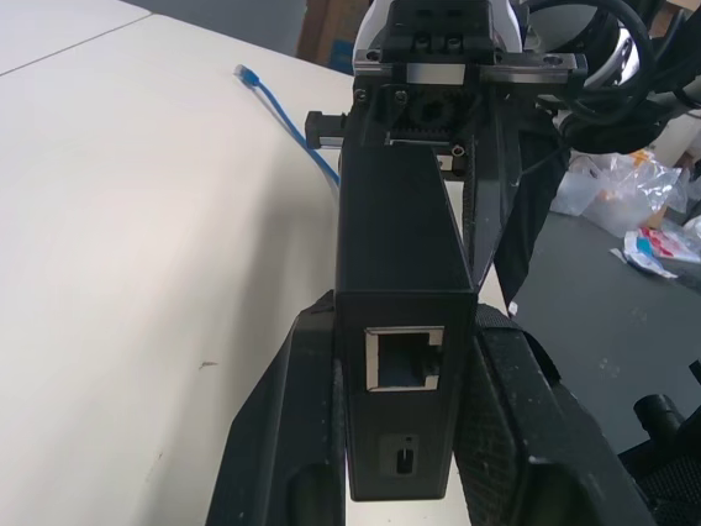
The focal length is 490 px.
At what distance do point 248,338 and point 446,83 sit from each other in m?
0.136

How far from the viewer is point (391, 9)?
17.3cm

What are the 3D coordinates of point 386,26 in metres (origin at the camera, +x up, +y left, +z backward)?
(0.081, -0.012, -0.168)

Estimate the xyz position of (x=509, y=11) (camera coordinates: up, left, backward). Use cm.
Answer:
(9.1, -5.7, -17.7)

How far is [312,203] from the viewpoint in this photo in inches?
12.98

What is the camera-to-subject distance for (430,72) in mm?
160

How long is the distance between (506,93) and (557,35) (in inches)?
6.14

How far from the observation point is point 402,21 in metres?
0.167

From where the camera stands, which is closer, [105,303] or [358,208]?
[358,208]

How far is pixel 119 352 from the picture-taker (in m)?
0.195

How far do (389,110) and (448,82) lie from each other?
0.022 metres

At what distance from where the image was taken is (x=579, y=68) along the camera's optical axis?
156 millimetres

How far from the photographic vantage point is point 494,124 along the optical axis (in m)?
0.158

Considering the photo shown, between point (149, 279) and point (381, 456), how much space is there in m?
0.179

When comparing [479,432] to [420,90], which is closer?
[479,432]

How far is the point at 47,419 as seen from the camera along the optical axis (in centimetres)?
16.7

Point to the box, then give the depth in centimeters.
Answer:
(402, 279), 7.0 centimeters

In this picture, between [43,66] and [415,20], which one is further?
[43,66]
